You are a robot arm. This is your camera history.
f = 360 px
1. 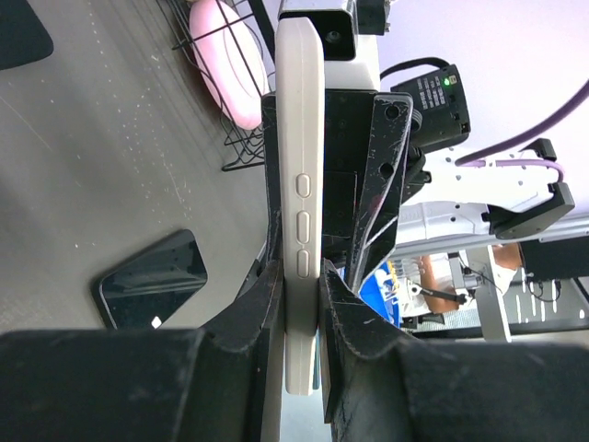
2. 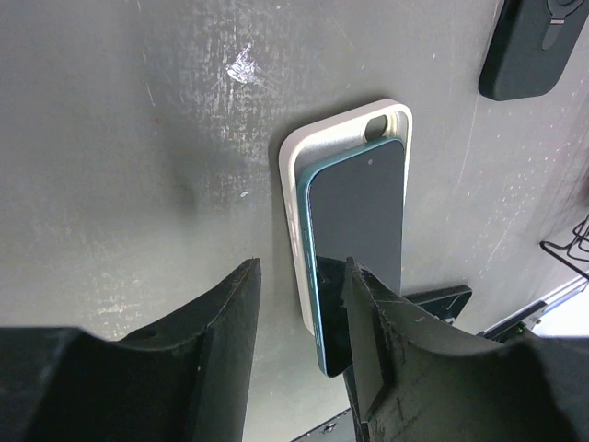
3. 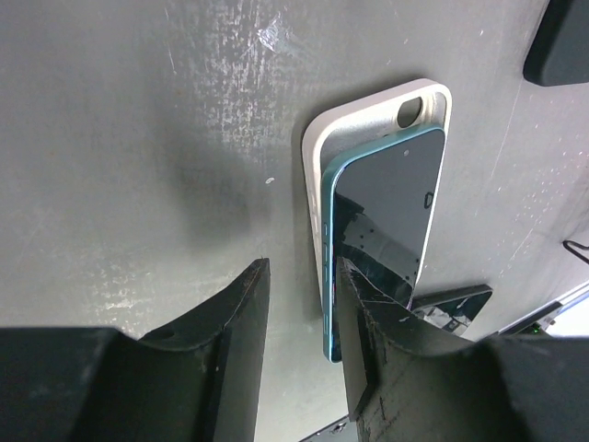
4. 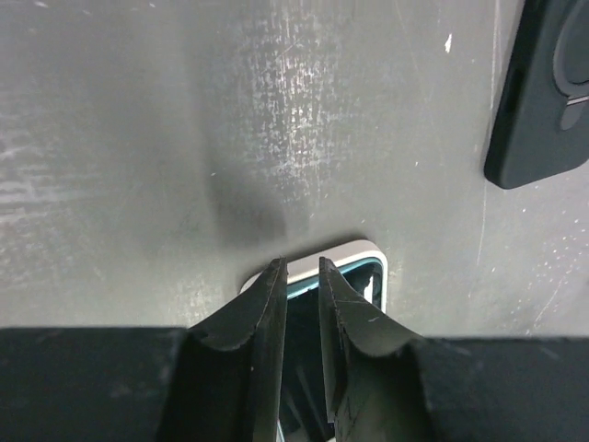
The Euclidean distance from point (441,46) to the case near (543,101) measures 6.4 centimetres.
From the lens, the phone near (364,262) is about 17.3 centimetres away.
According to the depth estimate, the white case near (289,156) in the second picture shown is 16.3 centimetres from the camera.
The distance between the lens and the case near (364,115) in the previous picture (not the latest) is 15.1 centimetres.
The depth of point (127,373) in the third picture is 3.6 centimetres.
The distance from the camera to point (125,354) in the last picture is 3.3 centimetres.
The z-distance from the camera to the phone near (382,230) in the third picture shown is 18.4 centimetres.
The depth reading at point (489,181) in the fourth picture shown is 19.7 centimetres.
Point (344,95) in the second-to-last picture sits 14.8 centimetres from the camera.
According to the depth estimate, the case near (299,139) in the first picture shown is 10.2 centimetres from the camera.
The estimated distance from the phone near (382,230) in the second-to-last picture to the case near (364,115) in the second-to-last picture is 6.1 centimetres.
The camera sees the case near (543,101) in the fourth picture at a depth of 16.7 centimetres.
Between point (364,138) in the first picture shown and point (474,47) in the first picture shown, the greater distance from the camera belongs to point (474,47) in the first picture shown.
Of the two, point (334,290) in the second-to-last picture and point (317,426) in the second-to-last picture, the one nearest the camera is point (334,290) in the second-to-last picture.
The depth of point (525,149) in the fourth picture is 18.1 centimetres.
